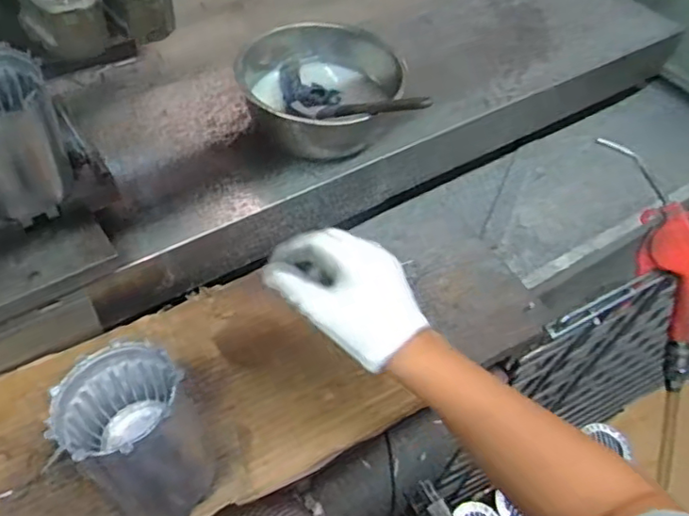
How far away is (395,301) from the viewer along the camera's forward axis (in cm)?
45.6

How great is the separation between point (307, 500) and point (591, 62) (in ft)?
3.216

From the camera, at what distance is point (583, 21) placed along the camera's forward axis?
3.075 feet

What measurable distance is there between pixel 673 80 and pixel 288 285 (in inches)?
37.02

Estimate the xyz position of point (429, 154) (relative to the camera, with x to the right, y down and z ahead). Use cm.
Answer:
(11.2, -13.7, 80.2)

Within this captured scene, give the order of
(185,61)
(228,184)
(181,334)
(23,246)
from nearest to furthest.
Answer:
(23,246) → (181,334) → (228,184) → (185,61)

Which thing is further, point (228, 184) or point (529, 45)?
point (529, 45)

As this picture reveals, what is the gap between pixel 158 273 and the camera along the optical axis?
2.013 ft

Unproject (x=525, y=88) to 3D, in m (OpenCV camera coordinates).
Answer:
(0.240, -0.226, 0.813)

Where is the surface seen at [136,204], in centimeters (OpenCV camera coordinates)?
(-22.4, -5.7, 63.4)

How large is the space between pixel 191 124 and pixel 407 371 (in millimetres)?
427

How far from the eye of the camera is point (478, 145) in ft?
2.906

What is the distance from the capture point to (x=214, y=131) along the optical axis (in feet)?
2.326

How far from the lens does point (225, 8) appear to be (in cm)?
108.1

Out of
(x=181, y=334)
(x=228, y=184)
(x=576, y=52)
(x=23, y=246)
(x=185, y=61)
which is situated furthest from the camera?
(x=185, y=61)

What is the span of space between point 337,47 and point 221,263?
30.2 cm

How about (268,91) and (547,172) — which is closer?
(268,91)

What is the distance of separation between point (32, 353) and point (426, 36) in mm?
707

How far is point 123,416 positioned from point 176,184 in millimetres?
276

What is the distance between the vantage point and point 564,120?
0.934 metres

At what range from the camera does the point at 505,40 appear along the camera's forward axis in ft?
2.884

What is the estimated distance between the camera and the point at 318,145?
661mm

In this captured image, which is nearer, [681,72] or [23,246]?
[23,246]
